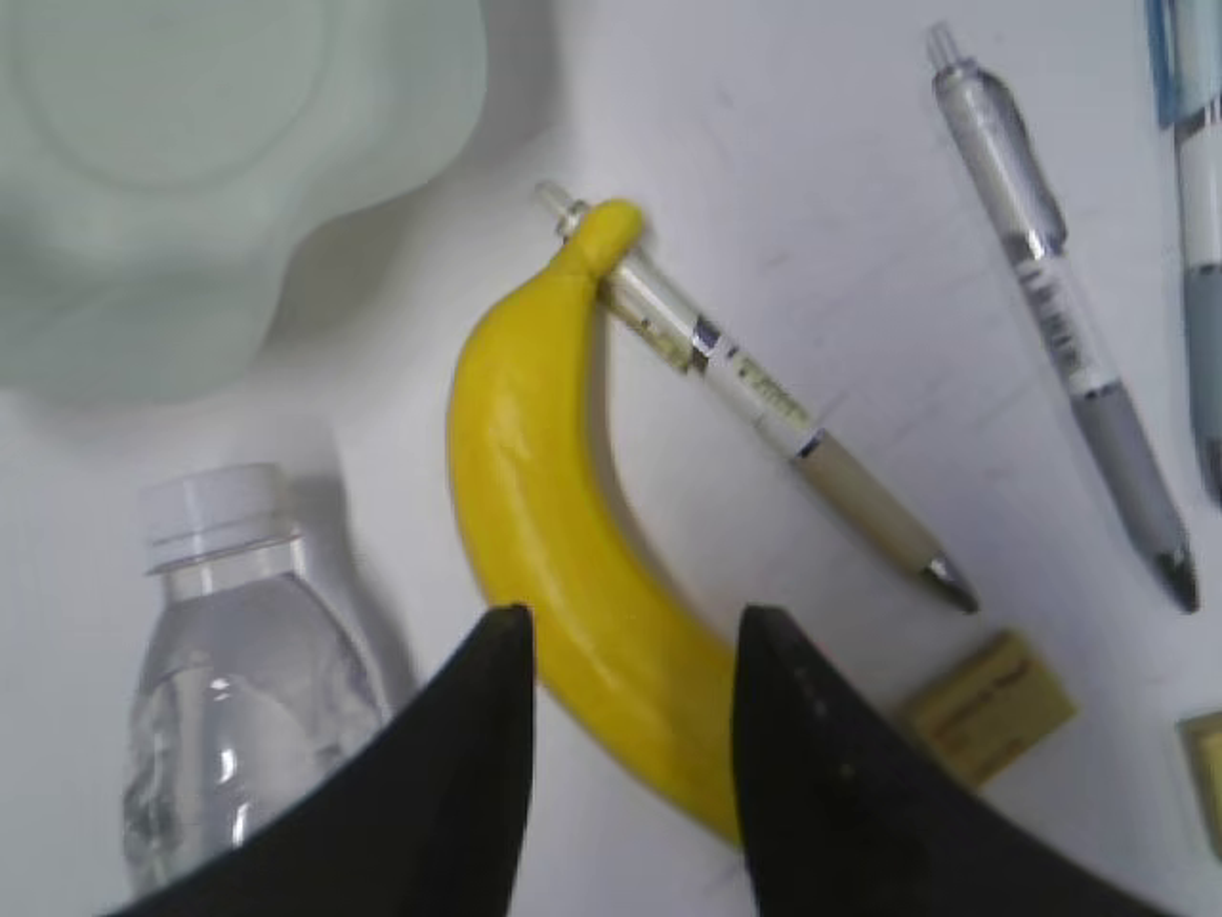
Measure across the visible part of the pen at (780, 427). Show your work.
Actual size ≈ 11.8 cm
Endpoints: (616, 271), (972, 611)
Size in pixels = sqrt((972 - 616)^2 + (611 - 271)^2) = 492 px
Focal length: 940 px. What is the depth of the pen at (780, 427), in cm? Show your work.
Distance from the camera = focal length * actual size / size in pixels = 940 * 11.8 / 492 = 22.5 cm
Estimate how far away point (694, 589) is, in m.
0.23
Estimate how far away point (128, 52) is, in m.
0.26
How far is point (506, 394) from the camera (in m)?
0.21
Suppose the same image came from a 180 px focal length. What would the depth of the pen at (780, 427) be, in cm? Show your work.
Distance from the camera = focal length * actual size / size in pixels = 180 * 11.8 / 492 = 4.3 cm
